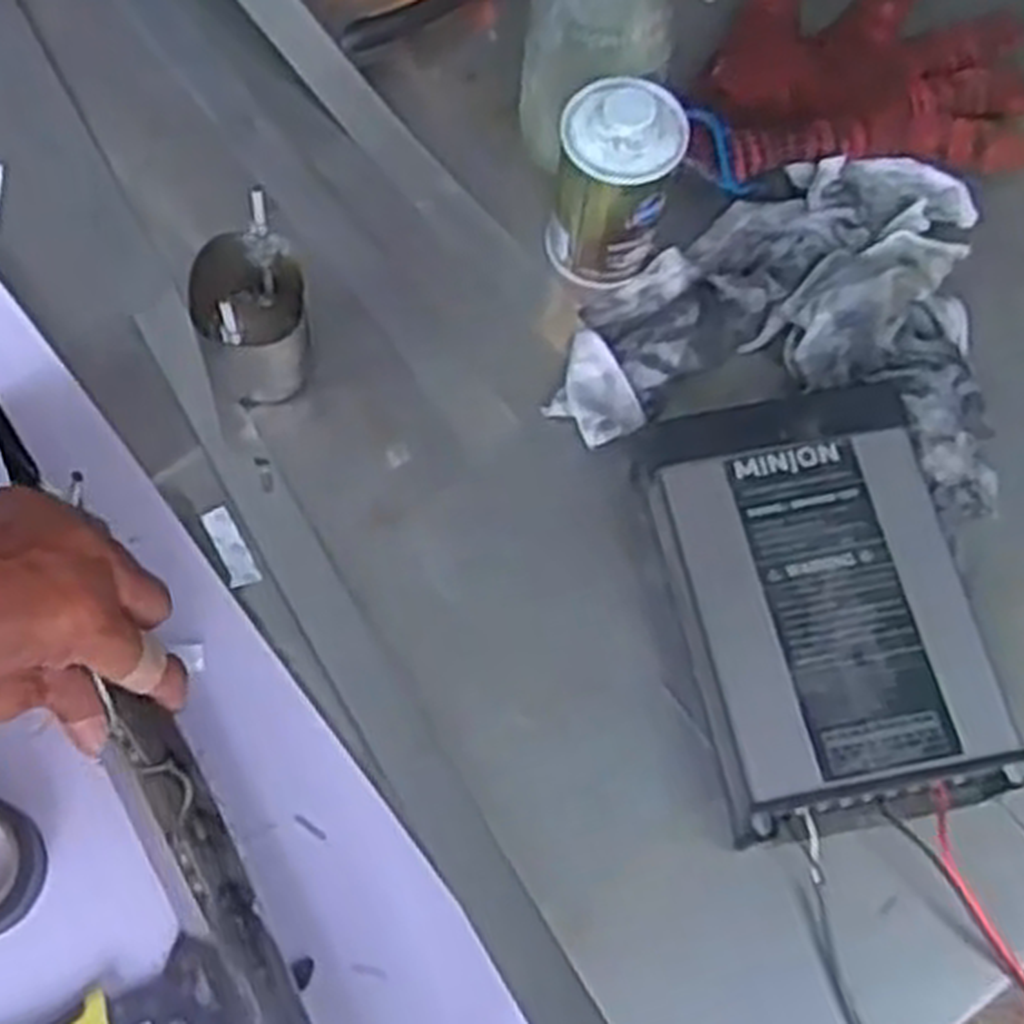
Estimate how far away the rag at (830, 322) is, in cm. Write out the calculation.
Edges: (544, 408), (984, 408)
Physical span ≈ 20.8 cm
Span in pixels = 984 - 544 = 440 px
Focal length ≈ 1270 px
Depth = focal length * physical span / span in pixels = 1270 * 20.8 / 440 = 60.0 cm
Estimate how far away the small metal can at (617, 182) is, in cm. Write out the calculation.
Edges: (631, 77), (604, 289)
Physical span ≈ 9.9 cm
Span in pixels = sqrt((631 - 604)^2 + (289 - 77)^2) = 214 px
Depth = focal length * physical span / span in pixels = 1270 * 9.9 / 214 = 58.8 cm
